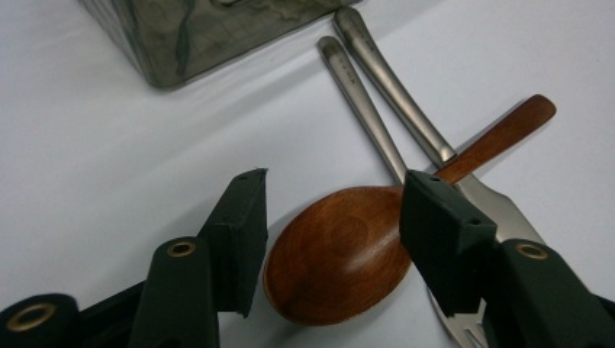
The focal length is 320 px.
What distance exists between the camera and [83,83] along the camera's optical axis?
14.8 centimetres

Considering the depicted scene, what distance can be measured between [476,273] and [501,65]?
167mm

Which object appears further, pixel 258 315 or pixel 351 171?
pixel 351 171

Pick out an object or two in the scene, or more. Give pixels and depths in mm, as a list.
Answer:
- wooden spoon (341,251): 95 mm

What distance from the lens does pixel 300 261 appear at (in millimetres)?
95

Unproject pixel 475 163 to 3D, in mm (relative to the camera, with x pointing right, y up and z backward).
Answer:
(82, 5, -152)

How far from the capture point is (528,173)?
0.154 meters

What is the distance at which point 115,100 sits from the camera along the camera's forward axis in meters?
0.145

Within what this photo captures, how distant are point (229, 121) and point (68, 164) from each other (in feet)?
0.226

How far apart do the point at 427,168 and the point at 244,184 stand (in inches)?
3.78

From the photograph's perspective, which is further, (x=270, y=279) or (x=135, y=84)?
(x=135, y=84)

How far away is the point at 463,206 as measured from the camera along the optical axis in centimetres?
7.5

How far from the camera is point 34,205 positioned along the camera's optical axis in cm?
12.1

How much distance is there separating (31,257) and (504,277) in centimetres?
14.8

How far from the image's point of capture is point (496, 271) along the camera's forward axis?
65mm

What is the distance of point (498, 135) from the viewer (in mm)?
160

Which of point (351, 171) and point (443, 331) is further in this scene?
point (351, 171)

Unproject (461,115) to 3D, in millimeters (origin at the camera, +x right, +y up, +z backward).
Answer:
(83, 31, -166)
